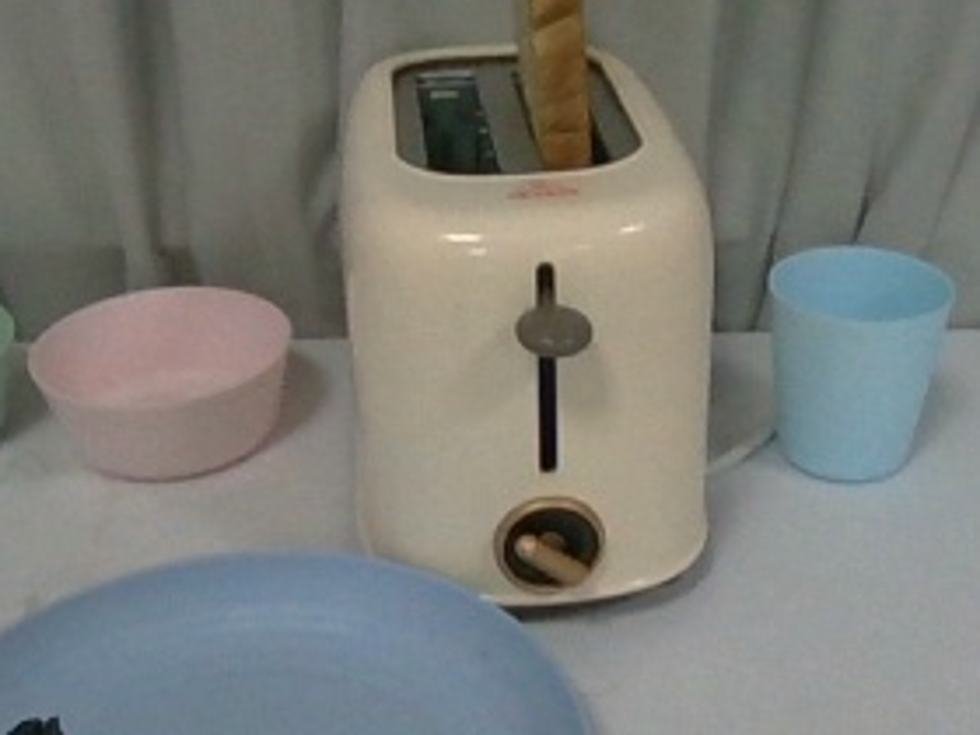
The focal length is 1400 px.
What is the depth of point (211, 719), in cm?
47.9
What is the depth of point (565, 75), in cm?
50.5
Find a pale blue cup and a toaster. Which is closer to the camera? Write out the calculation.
Pale blue cup: pixel (873, 400), depth ≈ 57.5 cm
Toaster: pixel (530, 309), depth ≈ 45.4 cm
Comparison: 45.4 < 57.5
Closer: toaster
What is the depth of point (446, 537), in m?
0.500
